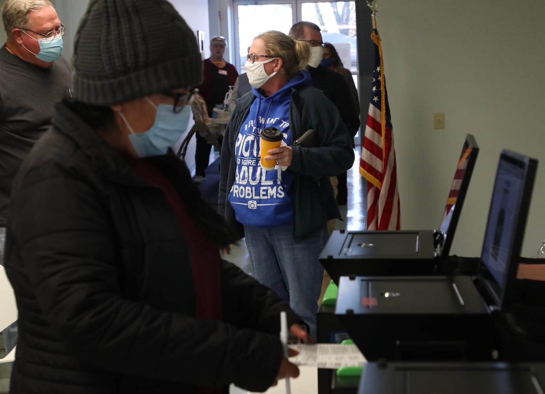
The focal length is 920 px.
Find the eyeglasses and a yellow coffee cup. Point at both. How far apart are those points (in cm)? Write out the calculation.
Eyeglasses: pixel (51, 33), depth ~ 363.6 cm
Yellow coffee cup: pixel (269, 144), depth ~ 313.3 cm
Difference across the image ~ 98.1 cm
Depth difference = 363.6 - 313.3 = 50.3 cm
Straight-line distance = sqrt(difference across the image**2 + depth difference**2) = sqrt(98.1**2 + 50.3**2) = 110.2 cm
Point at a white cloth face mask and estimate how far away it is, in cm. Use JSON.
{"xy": [258, 73], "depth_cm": 340.2}
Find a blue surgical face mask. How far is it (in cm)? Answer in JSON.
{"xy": [159, 131], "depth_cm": 213.8}
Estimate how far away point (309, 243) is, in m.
3.396
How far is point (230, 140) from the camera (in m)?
3.512
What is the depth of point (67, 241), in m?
1.978
